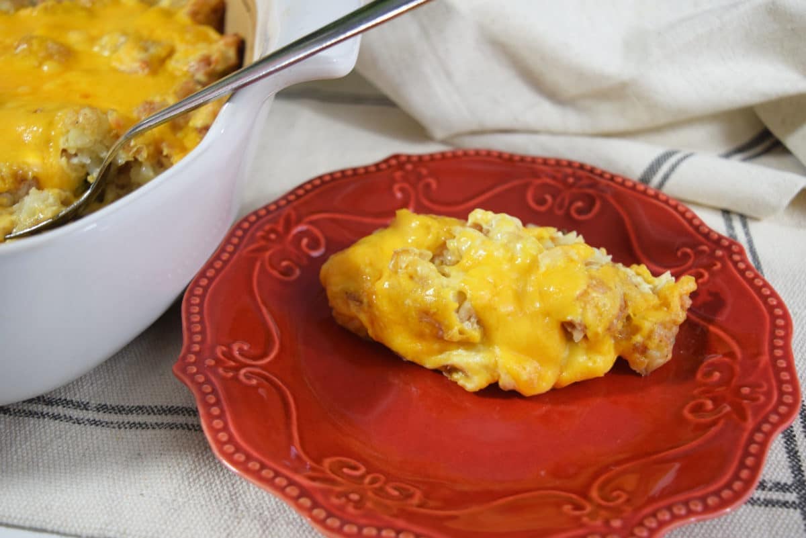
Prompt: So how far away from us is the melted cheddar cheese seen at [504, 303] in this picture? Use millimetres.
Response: It's about 426 mm away.

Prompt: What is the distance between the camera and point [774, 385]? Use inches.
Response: 16.4 in.

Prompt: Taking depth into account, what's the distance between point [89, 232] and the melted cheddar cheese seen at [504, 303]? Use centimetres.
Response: approx 13.7 cm

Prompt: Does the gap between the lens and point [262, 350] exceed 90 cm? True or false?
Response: false

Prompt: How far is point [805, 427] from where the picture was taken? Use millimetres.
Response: The camera is 434 mm from point [805, 427].

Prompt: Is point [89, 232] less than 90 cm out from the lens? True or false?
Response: true

